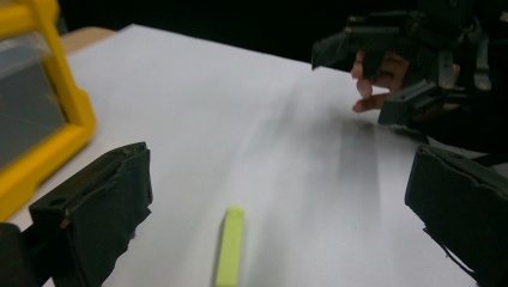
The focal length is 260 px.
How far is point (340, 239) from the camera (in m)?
0.205
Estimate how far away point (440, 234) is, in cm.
7.7
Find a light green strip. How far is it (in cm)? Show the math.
Position in the image: (224, 272)
Endpoints: (220, 245), (239, 247)
Apparent size = sqrt((239 - 220)**2 + (247 - 245)**2) = 19 px
Real size ~ 1.3 cm
Distance = focal length * real size / apparent size = 260 * 1.3 / 19 = 17.8 cm
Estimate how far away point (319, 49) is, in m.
0.237
